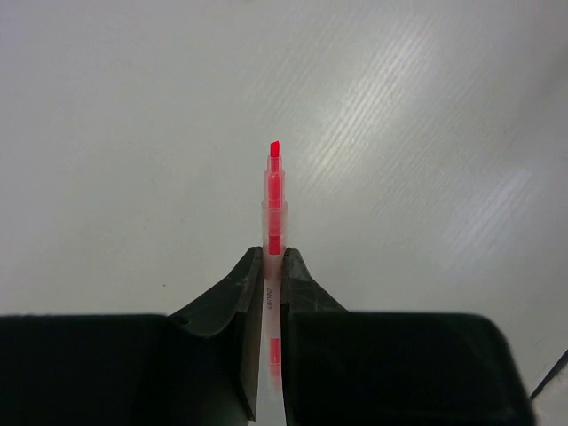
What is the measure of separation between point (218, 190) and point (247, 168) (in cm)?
2.7

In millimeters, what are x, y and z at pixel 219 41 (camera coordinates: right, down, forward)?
(-51, -135, 263)

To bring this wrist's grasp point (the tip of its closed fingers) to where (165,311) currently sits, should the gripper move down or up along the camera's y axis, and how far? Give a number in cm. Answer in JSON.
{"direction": "down", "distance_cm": 5.6}

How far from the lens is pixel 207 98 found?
0.264 meters

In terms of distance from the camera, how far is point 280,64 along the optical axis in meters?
0.259

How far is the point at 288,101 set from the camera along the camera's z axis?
0.259 m

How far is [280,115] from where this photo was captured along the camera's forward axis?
0.850 feet

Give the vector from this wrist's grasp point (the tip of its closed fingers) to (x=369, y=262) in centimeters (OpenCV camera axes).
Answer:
(6.6, 1.6, 10.3)

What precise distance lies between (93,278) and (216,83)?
0.180m

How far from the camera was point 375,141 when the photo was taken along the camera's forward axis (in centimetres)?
25.3

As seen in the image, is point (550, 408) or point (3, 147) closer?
point (550, 408)

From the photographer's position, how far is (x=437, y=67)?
0.250 m

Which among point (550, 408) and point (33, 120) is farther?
point (33, 120)

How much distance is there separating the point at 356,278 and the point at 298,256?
13.4cm

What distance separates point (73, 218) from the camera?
27.3 cm

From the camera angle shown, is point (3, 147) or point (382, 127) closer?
point (382, 127)

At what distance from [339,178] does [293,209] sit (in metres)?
0.040

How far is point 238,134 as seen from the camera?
26.2 cm

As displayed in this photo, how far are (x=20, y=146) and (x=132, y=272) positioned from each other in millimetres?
139

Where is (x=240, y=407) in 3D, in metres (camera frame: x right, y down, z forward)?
(-0.011, 0.045, 0.081)

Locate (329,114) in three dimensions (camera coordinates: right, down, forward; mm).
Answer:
(32, -76, 256)

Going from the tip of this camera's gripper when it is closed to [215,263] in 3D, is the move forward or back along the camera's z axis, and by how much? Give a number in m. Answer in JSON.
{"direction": "forward", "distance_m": 0.113}

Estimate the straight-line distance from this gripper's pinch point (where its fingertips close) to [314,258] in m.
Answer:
0.111

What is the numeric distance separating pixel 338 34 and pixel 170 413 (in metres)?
0.273

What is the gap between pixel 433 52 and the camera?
0.820 feet
